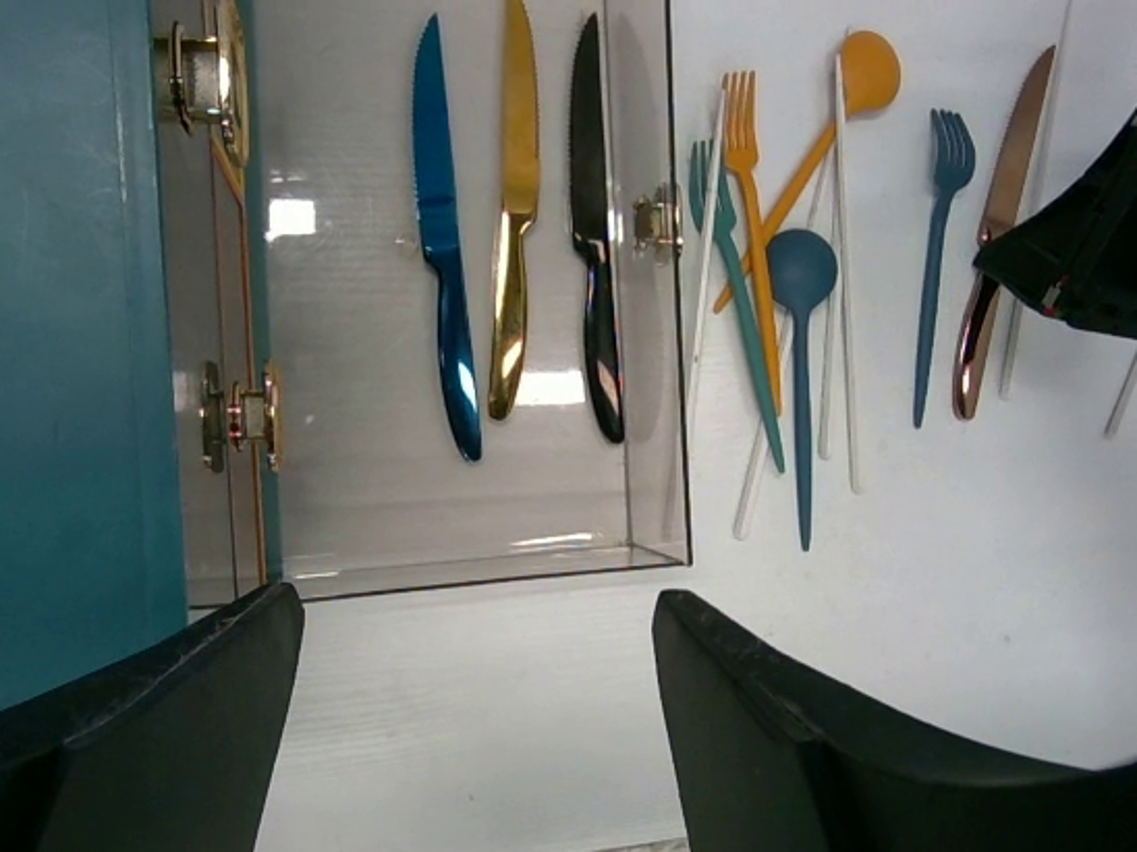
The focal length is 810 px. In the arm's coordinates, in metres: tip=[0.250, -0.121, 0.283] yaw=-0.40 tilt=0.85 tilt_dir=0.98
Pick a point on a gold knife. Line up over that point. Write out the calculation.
Gold knife: pixel (511, 231)
Spot straight below the gripper: (384, 514)
Error right in the picture ≈ 0.063 m
Error up in the picture ≈ 0.144 m
Picture right, in the arm's axes = (cos(yaw), sin(yaw)) = (cos(-0.40), sin(-0.40)) = (0.921, -0.389)
Picture up, in the arm's axes = (-sin(yaw), cos(yaw)) = (0.389, 0.921)
Move = error right * picture right + error up * picture up = 0.063 * (0.921, -0.389) + 0.144 * (0.389, 0.921) = (0.114, 0.108) m
New position = tip + move = (0.250, -0.121) + (0.114, 0.108) = (0.364, -0.013) m
Distance to move = sqrt(0.114^2 + 0.108^2) = 0.157 m
Already lined up (within 0.02 m)? 0.157 >= 0.02, so no
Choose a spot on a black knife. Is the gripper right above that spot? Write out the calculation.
Black knife: pixel (596, 249)
Spot straight below the gripper: (384, 514)
Error right in the picture ≈ 0.108 m
Error up in the picture ≈ 0.138 m
Picture right, in the arm's axes = (cos(yaw), sin(yaw)) = (cos(-0.40), sin(-0.40)) = (0.921, -0.389)
Picture up, in the arm's axes = (-sin(yaw), cos(yaw)) = (0.389, 0.921)
Move = error right * picture right + error up * picture up = 0.108 * (0.921, -0.389) + 0.138 * (0.389, 0.921) = (0.153, 0.085) m
New position = tip + move = (0.250, -0.121) + (0.153, 0.085) = (0.403, -0.036) m
Distance to move = sqrt(0.153^2 + 0.085^2) = 0.175 m
Lined up (within 0.02 m)? 0.175 >= 0.02, so no
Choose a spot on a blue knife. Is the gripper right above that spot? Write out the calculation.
Blue knife: pixel (449, 272)
Spot straight below the gripper: (384, 514)
Error right in the picture ≈ 0.031 m
Error up in the picture ≈ 0.122 m
Picture right, in the arm's axes = (cos(yaw), sin(yaw)) = (cos(-0.40), sin(-0.40)) = (0.921, -0.389)
Picture up, in the arm's axes = (-sin(yaw), cos(yaw)) = (0.389, 0.921)
Move = error right * picture right + error up * picture up = 0.031 * (0.921, -0.389) + 0.122 * (0.389, 0.921) = (0.076, 0.100) m
New position = tip + move = (0.250, -0.121) + (0.076, 0.100) = (0.326, -0.021) m
Distance to move = sqrt(0.076^2 + 0.100^2) = 0.126 m
Lined up (within 0.02 m)? 0.126 >= 0.02, so no
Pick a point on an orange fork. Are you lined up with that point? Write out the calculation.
Orange fork: pixel (747, 187)
Spot straight below the gripper: (384, 514)
Error right in the picture ≈ 0.189 m
Error up in the picture ≈ 0.173 m
Picture right, in the arm's axes = (cos(yaw), sin(yaw)) = (cos(-0.40), sin(-0.40)) = (0.921, -0.389)
Picture up, in the arm's axes = (-sin(yaw), cos(yaw)) = (0.389, 0.921)
Move = error right * picture right + error up * picture up = 0.189 * (0.921, -0.389) + 0.173 * (0.389, 0.921) = (0.241, 0.086) m
New position = tip + move = (0.250, -0.121) + (0.241, 0.086) = (0.491, -0.035) m
Distance to move = sqrt(0.241^2 + 0.086^2) = 0.256 m
Lined up (within 0.02 m)? 0.256 >= 0.02, so no
